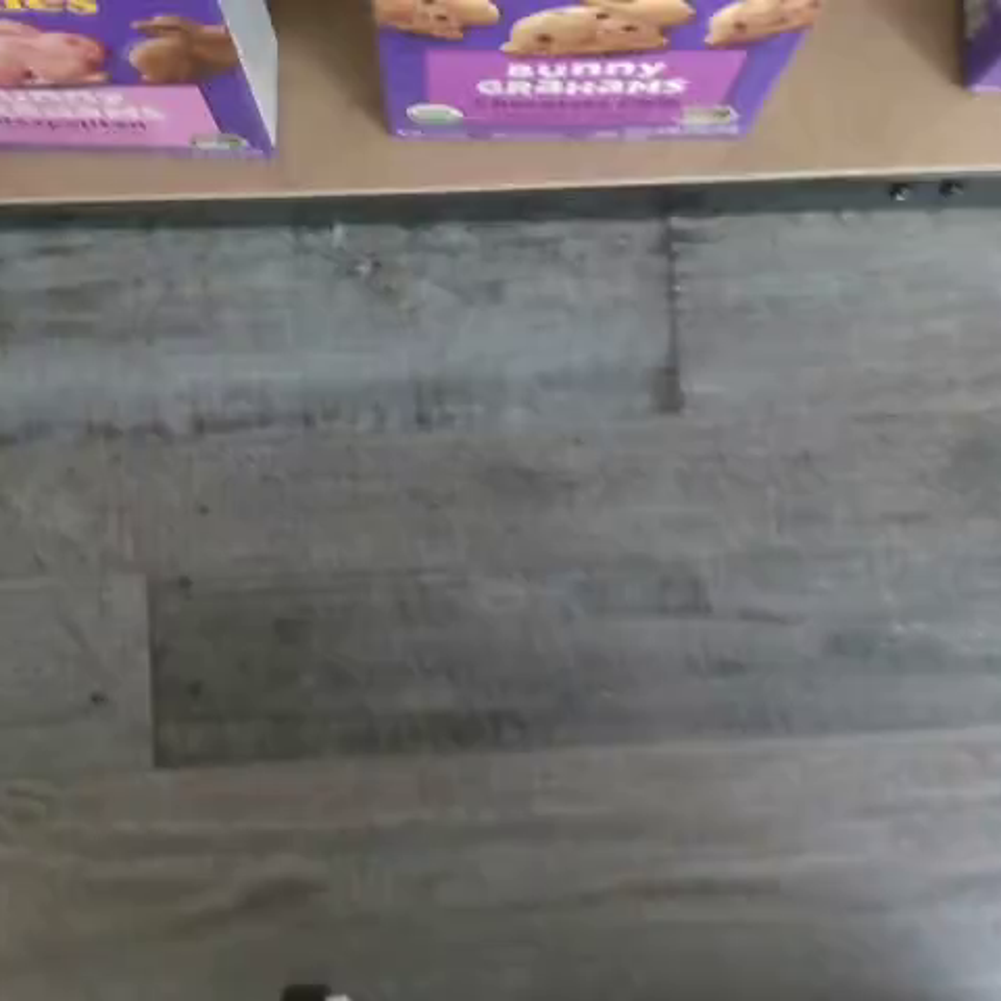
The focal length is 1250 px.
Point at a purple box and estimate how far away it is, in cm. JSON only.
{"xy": [476, 67], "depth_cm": 42.5}
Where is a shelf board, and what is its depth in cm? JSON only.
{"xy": [868, 103], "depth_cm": 49.6}
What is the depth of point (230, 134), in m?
0.464
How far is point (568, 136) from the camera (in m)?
0.489
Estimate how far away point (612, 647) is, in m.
0.549
